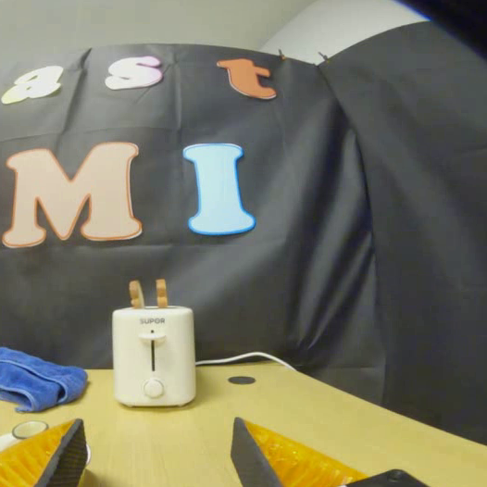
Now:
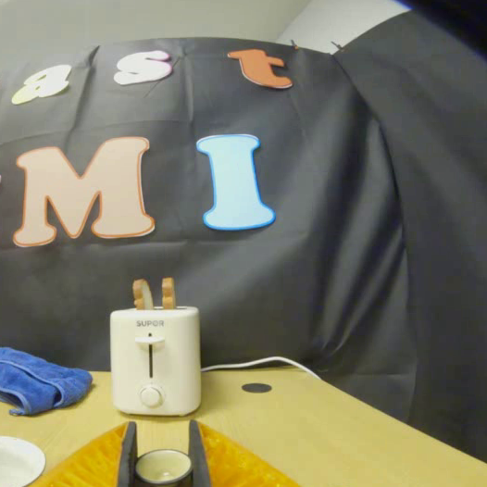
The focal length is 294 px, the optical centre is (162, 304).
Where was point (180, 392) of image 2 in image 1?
[179, 384]
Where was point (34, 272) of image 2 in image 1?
[22, 273]
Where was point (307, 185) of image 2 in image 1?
[286, 194]
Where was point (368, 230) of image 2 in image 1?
[341, 235]
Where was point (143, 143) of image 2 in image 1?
[132, 148]
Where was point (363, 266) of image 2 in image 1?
[335, 268]
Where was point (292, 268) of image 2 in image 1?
[270, 271]
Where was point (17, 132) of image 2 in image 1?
[6, 133]
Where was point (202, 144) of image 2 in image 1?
[188, 152]
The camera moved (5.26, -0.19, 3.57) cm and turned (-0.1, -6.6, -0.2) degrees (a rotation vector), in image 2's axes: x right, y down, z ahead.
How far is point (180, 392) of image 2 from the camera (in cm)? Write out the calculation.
In image 1: (179, 384)
Lens distortion: too large to triangulate
Depth ≈ 40.7 cm
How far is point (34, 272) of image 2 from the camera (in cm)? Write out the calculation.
In image 1: (22, 273)
Lens distortion: too large to triangulate
Depth ≈ 74.9 cm
